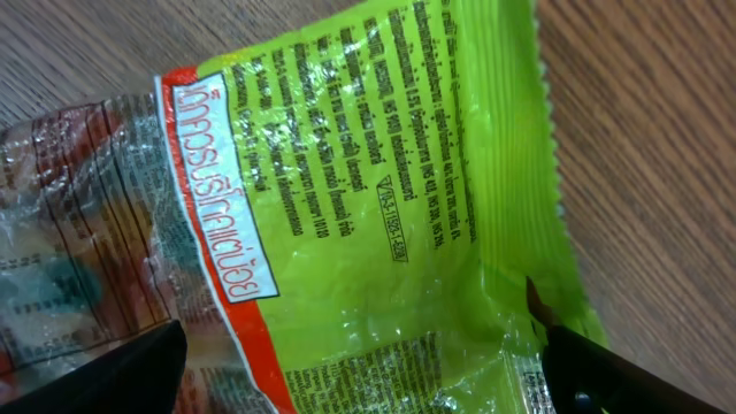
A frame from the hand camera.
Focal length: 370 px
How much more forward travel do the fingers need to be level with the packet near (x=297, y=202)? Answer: About 0.011 m.
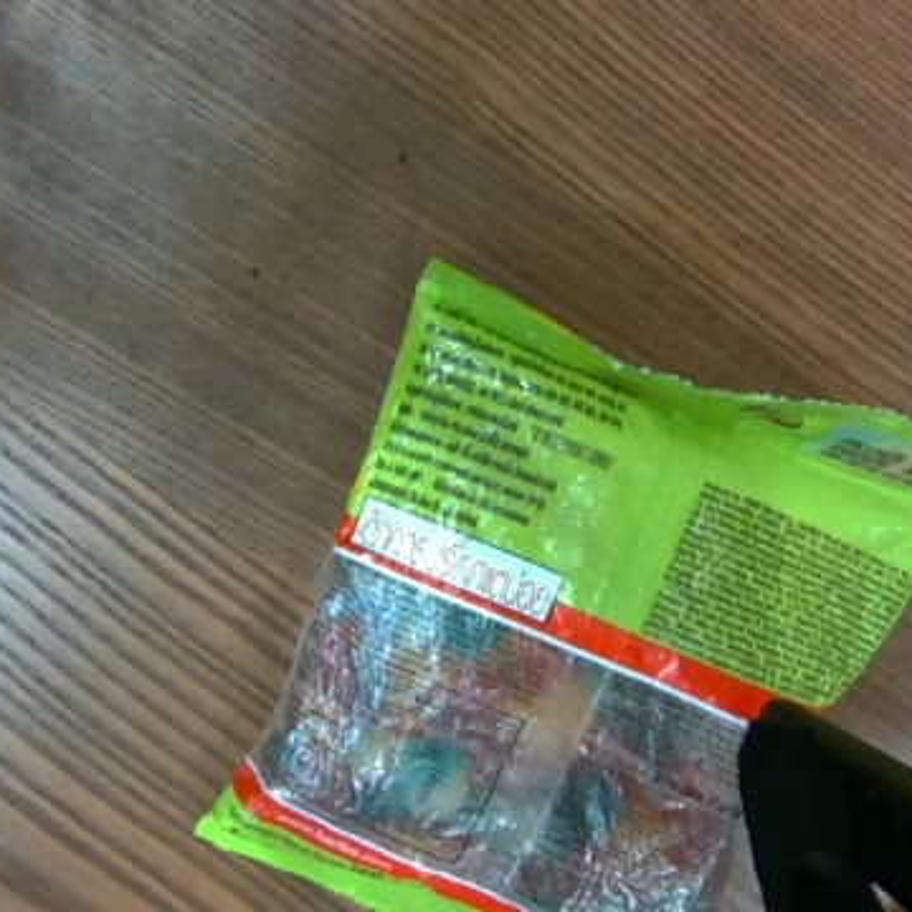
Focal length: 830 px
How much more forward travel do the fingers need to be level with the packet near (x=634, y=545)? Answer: About 0.089 m.
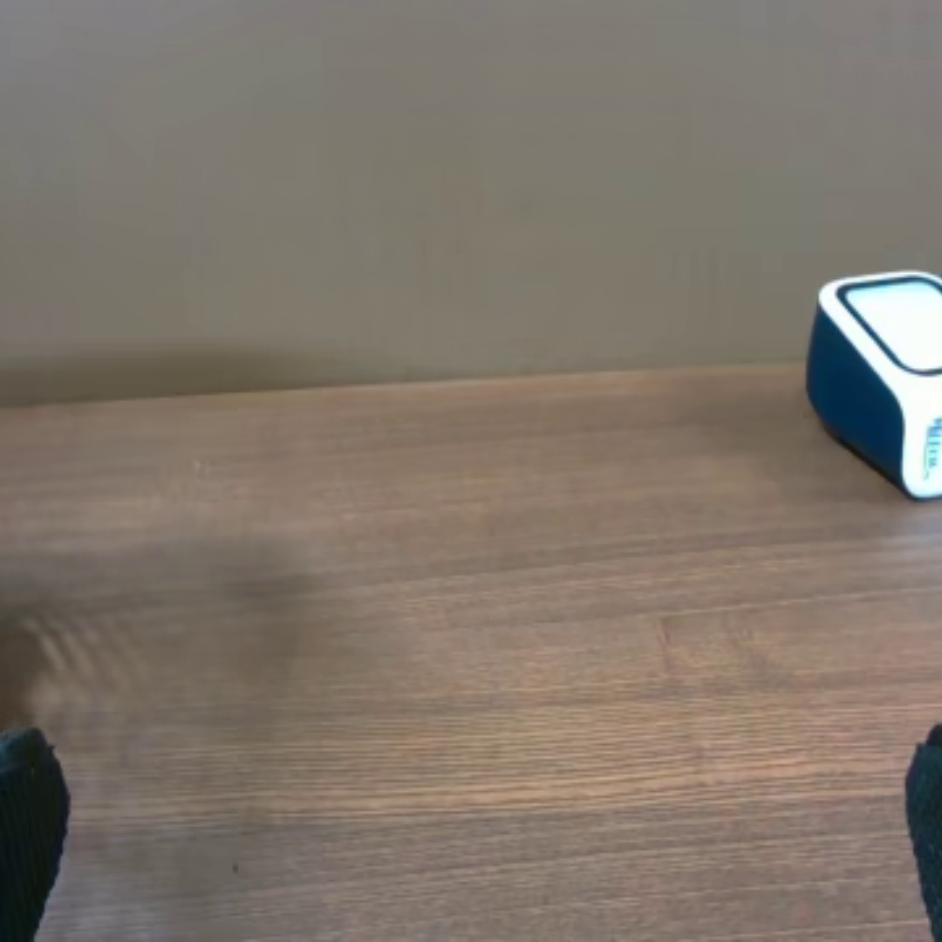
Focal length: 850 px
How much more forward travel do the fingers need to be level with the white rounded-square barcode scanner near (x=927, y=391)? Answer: About 0.341 m.
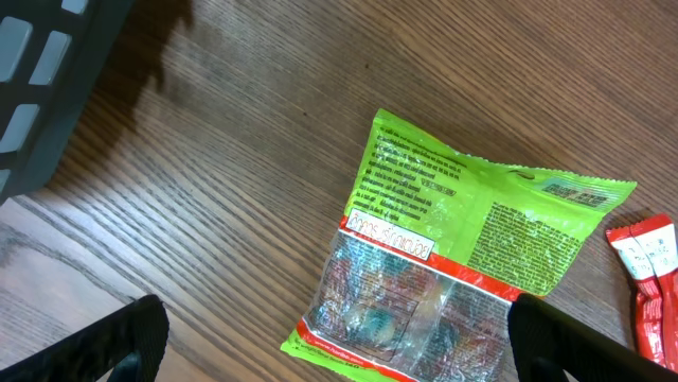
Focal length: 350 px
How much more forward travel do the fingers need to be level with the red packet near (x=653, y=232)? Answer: About 0.101 m.
